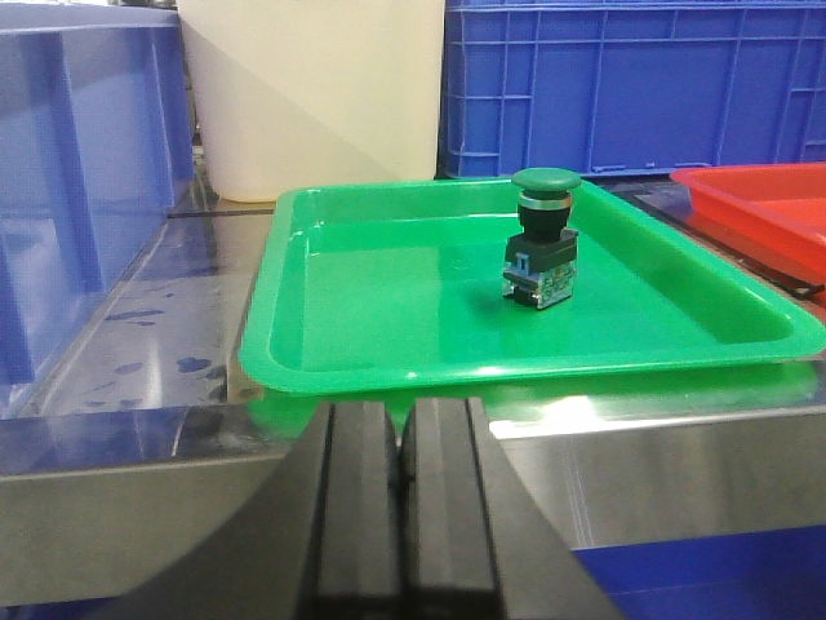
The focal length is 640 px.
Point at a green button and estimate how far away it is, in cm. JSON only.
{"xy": [534, 180], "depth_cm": 34.7}
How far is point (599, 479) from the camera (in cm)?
23.7
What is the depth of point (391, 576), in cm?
7.1
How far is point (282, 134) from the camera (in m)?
0.578
